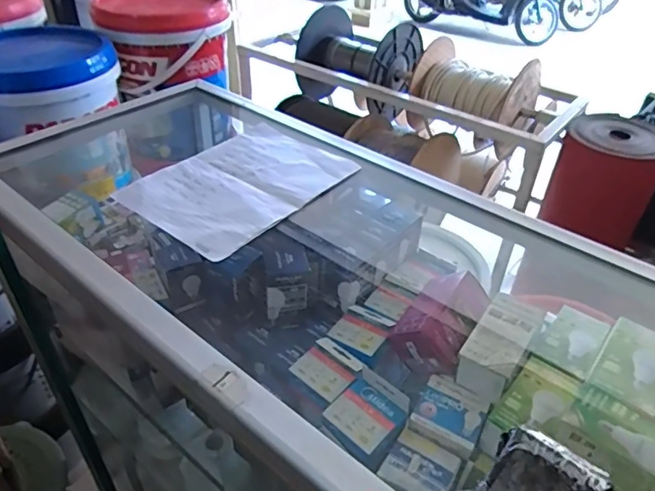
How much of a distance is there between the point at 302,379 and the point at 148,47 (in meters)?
0.972

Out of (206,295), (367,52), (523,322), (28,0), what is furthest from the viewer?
(367,52)

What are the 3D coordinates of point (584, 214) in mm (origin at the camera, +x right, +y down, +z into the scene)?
(707, -85, 1425)

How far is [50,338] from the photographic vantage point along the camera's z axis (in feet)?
3.744

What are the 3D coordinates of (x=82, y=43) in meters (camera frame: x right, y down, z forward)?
(-0.550, -0.455, 1.163)

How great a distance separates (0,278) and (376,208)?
2.532 ft

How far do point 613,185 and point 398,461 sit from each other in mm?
1147

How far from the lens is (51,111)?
1.043 metres

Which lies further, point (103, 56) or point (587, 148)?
point (587, 148)

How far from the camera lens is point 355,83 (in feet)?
4.966

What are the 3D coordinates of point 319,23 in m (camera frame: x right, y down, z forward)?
(-0.027, -0.716, 1.667)

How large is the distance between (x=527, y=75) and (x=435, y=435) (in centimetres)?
114.0

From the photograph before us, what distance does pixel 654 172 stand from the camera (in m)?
1.289

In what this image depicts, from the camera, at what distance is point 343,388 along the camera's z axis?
0.545m

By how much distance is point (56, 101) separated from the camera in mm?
1024

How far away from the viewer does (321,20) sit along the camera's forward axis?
1660 mm

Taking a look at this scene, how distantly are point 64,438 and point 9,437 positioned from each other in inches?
14.07

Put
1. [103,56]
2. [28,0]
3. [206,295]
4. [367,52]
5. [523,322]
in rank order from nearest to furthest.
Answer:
1. [523,322]
2. [206,295]
3. [103,56]
4. [28,0]
5. [367,52]

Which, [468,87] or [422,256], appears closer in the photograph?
[422,256]

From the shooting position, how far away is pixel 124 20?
118.4 centimetres

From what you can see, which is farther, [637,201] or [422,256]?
[637,201]

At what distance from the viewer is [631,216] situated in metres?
1.383

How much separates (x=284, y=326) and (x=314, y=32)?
4.279 feet
